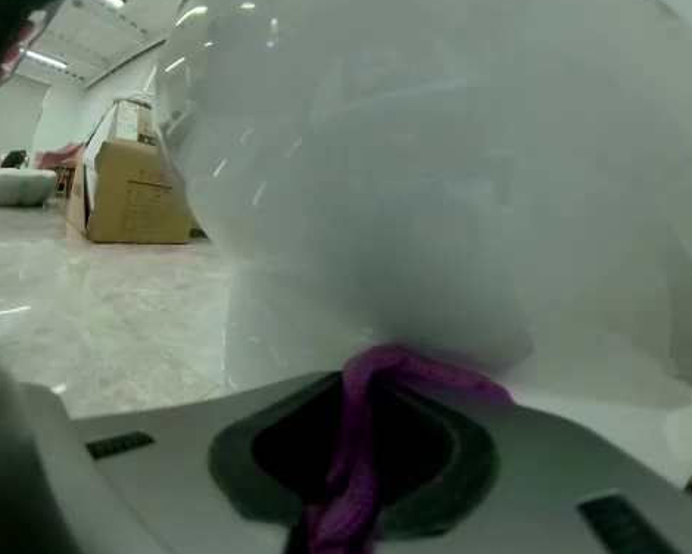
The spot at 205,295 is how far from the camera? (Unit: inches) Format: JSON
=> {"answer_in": 24.2}
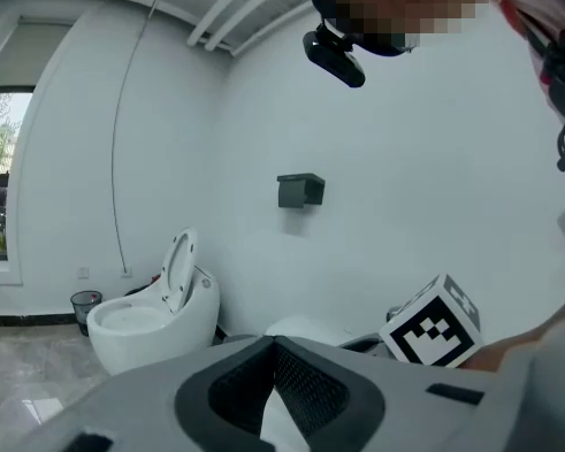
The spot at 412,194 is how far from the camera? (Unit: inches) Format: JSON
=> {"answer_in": 19.5}
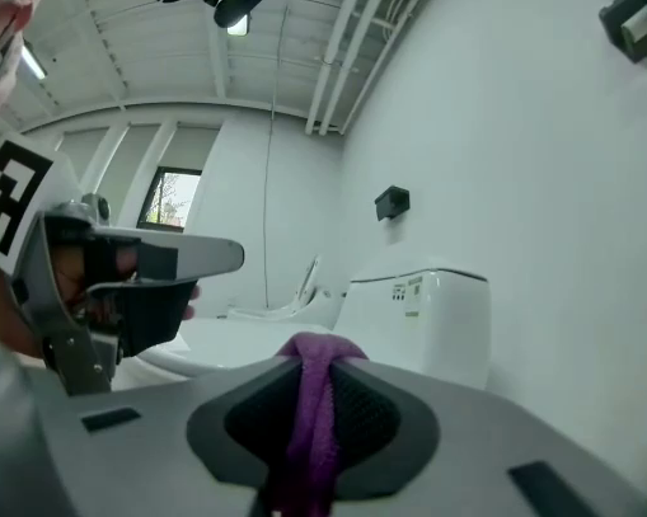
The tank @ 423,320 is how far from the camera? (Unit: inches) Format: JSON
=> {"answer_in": 10.8}
